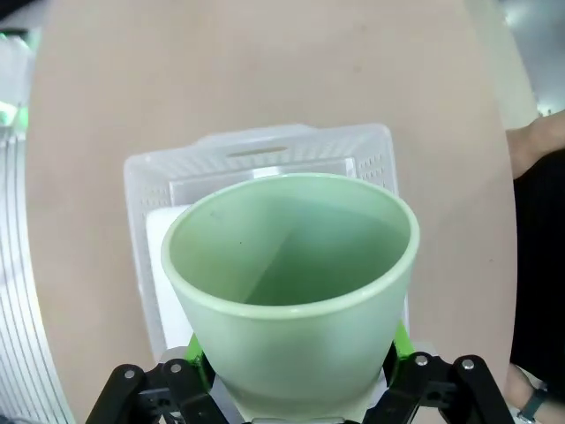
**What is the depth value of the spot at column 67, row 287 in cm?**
30.5 cm

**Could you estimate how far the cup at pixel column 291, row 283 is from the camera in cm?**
14.5 cm

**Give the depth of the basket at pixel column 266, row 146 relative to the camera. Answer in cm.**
24.1 cm

